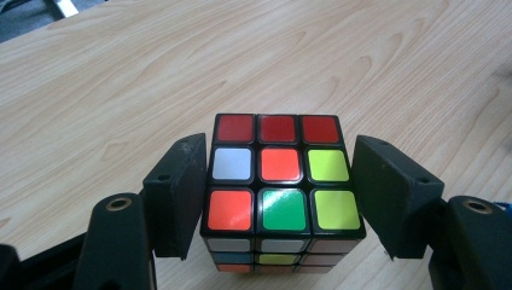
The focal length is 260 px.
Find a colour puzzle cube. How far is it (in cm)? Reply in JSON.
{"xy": [283, 225], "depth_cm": 8.7}
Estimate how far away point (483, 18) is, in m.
0.259
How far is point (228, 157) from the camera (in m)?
0.102
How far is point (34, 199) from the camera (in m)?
0.174
